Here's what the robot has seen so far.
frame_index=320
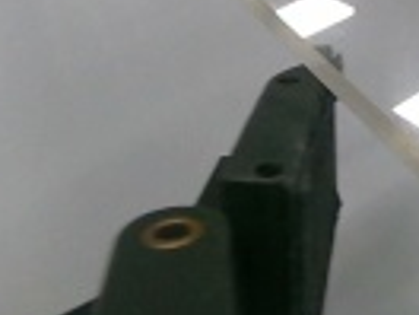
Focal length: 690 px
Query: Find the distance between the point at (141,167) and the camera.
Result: Approximately 145 mm.
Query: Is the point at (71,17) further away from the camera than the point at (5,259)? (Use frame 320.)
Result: yes
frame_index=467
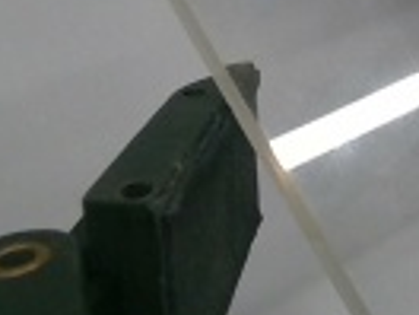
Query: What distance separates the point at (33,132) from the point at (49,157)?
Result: About 7 mm apart.
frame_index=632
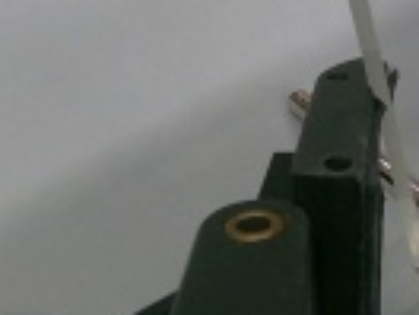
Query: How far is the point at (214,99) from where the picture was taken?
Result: Roughly 167 mm from the viewpoint.
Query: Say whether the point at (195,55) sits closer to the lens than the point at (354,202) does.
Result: no
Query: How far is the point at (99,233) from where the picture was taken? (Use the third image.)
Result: 156 mm from the camera.
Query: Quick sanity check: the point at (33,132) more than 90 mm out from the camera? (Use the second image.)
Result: yes
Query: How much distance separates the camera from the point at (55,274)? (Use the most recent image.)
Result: The camera is 153 mm from the point at (55,274).
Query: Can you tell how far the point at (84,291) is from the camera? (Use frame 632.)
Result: Looks like 151 mm.
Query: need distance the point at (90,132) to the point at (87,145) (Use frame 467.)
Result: Somewhere around 3 mm.
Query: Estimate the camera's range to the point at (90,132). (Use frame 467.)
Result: Approximately 159 mm.
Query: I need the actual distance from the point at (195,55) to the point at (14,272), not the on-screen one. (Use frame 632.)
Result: About 61 mm.
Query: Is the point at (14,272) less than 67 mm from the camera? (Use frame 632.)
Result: no
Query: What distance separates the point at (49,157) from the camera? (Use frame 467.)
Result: Depth: 155 mm.
